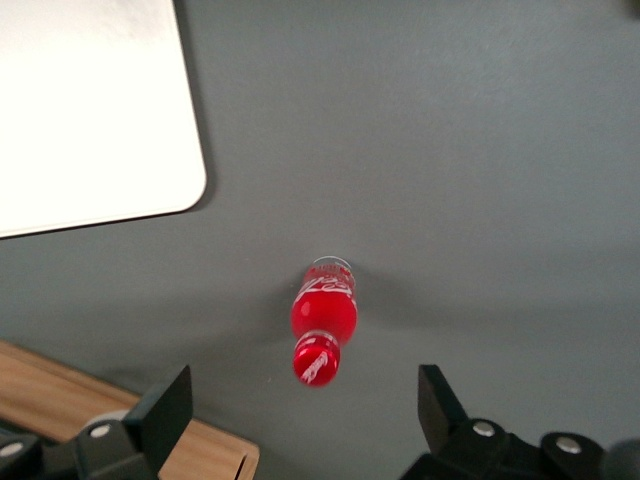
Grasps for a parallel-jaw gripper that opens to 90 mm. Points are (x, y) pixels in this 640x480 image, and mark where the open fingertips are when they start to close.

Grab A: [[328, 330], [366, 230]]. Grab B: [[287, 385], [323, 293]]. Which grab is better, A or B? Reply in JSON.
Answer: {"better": "B", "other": "finger_hits_object"}

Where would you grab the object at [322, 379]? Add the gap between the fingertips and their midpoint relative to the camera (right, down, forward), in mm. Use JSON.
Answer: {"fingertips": [[279, 341], [355, 349]], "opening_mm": 50, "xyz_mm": [-5, 69, 254]}

